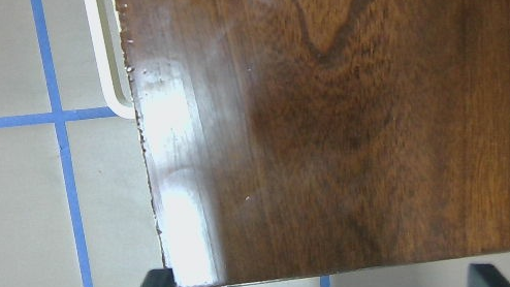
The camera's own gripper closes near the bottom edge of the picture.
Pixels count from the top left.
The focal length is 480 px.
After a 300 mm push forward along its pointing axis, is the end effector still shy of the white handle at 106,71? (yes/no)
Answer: no
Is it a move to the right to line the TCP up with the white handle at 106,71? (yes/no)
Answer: no
